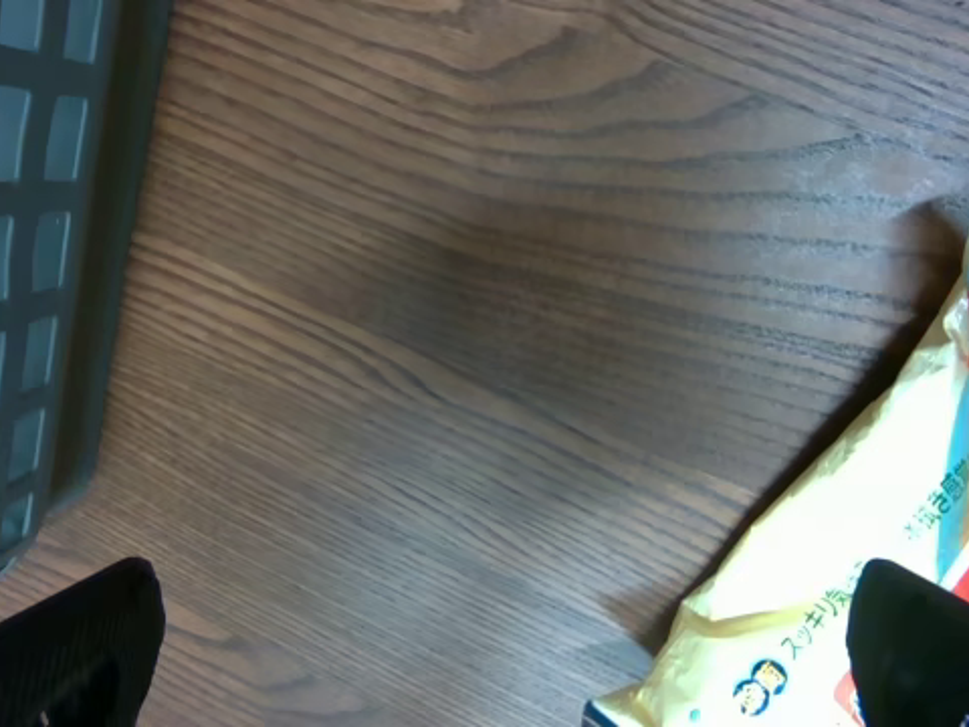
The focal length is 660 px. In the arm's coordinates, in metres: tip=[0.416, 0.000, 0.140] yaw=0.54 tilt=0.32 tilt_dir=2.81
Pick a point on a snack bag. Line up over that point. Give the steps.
Snack bag: pixel (967, 485)
Where the gripper would land: (576, 375)
Gap right in the image ≈ 0.115 m
Gap up in the image ≈ -0.019 m
Image right, in the arm's axes = (cos(yaw), sin(yaw)) = (cos(0.54), sin(0.54)) = (0.858, 0.514)
Image up, in the arm's axes = (-sin(yaw), cos(yaw)) = (-0.514, 0.858)
Move = gap right * image right + gap up * image up = 0.115 * (0.858, 0.514) + (-0.019) * (-0.514, 0.858) = (0.108, 0.043) m
Target = tip + move = (0.416, 0.000) + (0.108, 0.043) = (0.524, 0.043) m
Length of the move = sqrt(0.108^2 + 0.043^2) = 0.116 m
Lined up before the move (within 0.02 m)? 0.116 >= 0.02, so no
